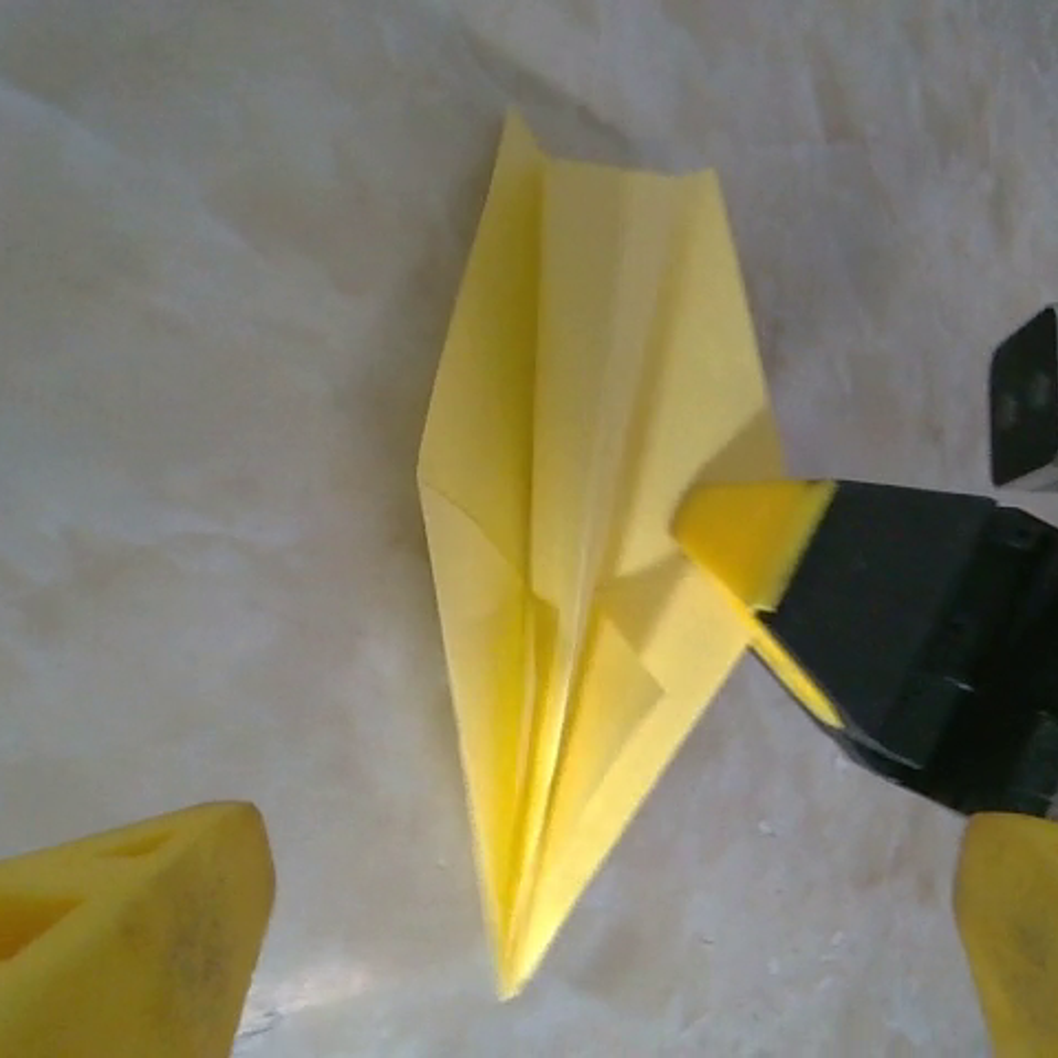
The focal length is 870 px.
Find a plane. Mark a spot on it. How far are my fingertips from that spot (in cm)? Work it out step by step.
Where the fingertips would meet: at (614, 852), depth ≈ 9.4 cm
Plane: at (576, 530), depth ≈ 19.9 cm
Forward = object depth − fingertip depth = 19.9 − 9.4 = 10.5 cm
Right of the fingertips ≈ -0.8 cm
Down from the fingertips ≈ -3.6 cm
Total distance = √(forward² + right² + down²) = √(10.5² + (-0.8)² + (-3.6)²) = 11.1 cm
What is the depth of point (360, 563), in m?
0.185
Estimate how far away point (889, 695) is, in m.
0.181
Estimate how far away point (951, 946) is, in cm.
43.0
